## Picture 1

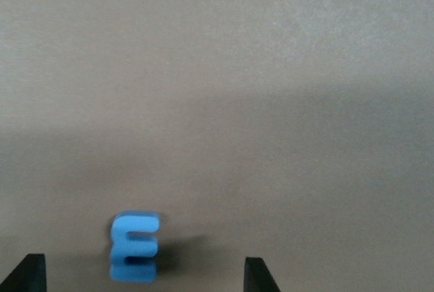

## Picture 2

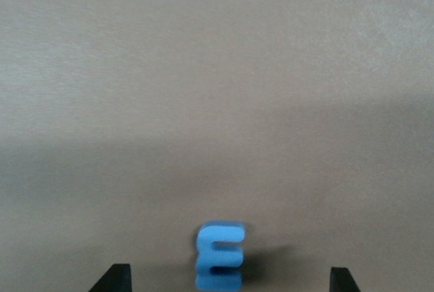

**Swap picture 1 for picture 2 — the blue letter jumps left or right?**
right

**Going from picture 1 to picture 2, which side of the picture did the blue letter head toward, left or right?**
right

